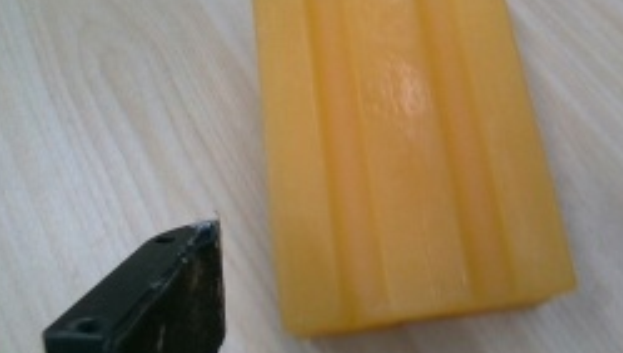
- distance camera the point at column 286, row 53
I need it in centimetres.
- About 15.1 cm from the camera.
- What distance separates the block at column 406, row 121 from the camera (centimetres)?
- Depth: 14.1 cm.
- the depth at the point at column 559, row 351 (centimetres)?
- Its depth is about 14.3 cm.
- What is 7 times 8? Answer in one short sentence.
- Seven times eight is 56.
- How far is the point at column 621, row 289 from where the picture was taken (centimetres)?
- The camera is 14.6 cm from the point at column 621, row 289.
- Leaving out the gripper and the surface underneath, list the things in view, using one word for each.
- block
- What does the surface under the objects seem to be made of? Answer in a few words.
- Light wood or wood-look laminate
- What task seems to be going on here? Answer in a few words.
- Possibly reaching for a block
